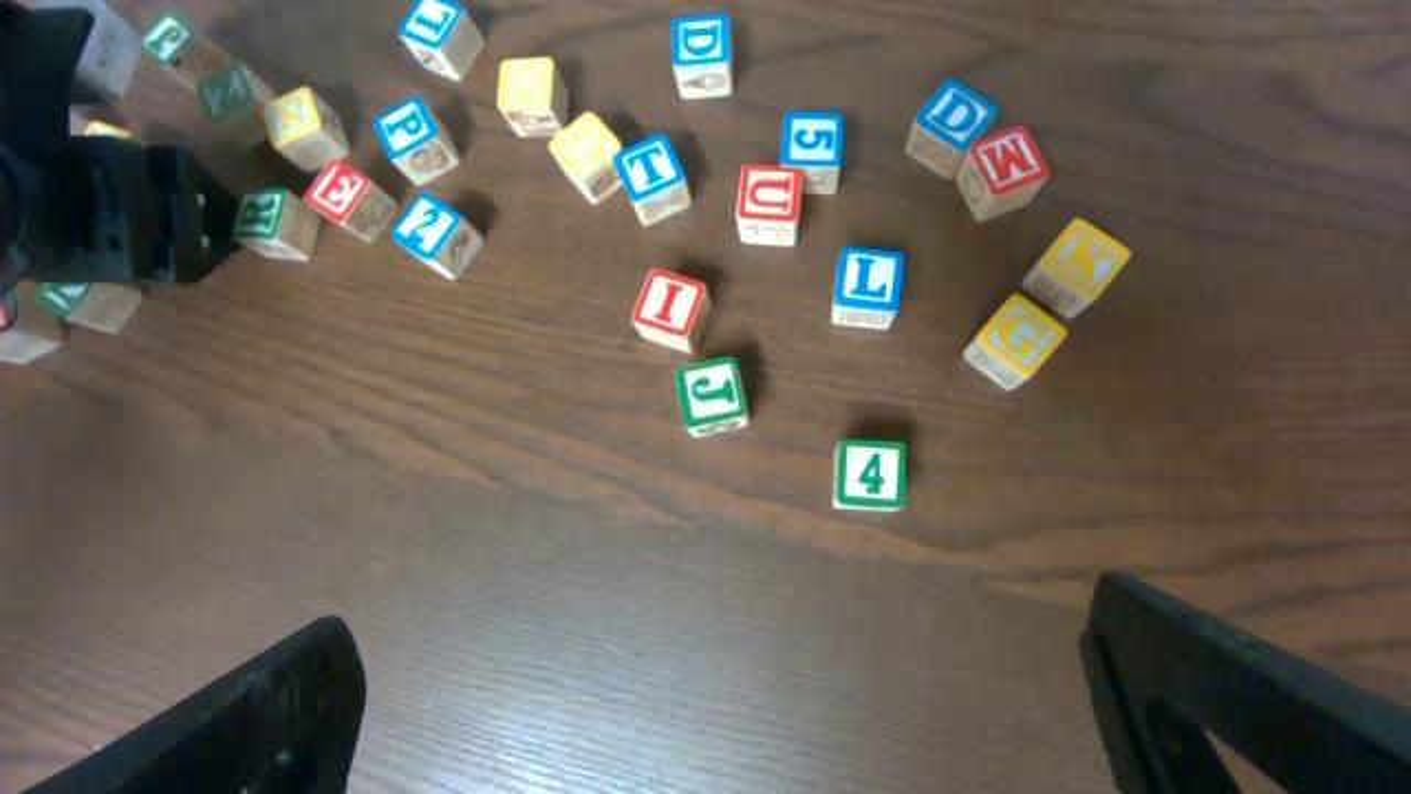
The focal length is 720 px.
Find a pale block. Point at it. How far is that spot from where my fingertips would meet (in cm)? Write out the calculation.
Where the fingertips would meet: at (697, 656), depth ≈ 9.5 cm
Pale block: at (276, 223), depth ≈ 38.6 cm
Forward = object depth − fingertip depth = 38.6 − 9.5 = 29.1 cm
Right of the fingertips ≈ -22.9 cm
Down from the fingertips ≈ -12.7 cm
Straight-line distance = √(forward² + right² + down²) = √(29.1² + (-22.9)² + (-12.7)²) = 39.1 cm
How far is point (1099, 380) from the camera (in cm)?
34.8
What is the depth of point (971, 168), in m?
0.354
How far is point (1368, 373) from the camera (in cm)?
33.4
